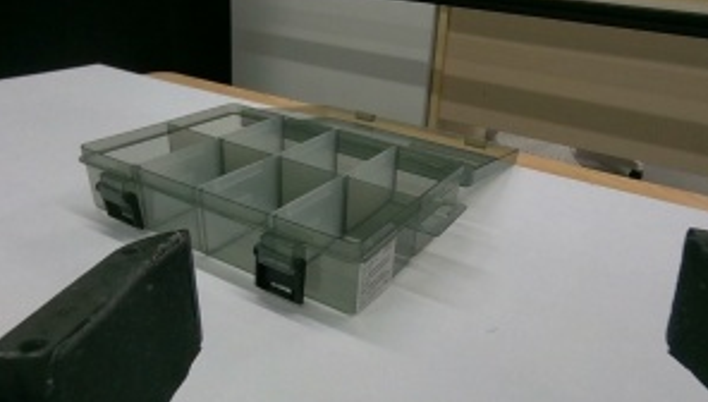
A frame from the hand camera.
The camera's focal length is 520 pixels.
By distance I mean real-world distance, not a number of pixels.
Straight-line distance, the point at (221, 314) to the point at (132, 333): 0.177 metres.
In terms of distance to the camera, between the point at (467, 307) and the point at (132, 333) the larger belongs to the point at (467, 307).
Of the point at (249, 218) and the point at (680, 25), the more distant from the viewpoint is the point at (680, 25).
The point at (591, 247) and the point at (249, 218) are 0.206 metres apart.
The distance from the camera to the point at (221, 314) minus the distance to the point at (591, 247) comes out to -0.070 metres.
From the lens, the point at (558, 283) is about 0.274 metres away.
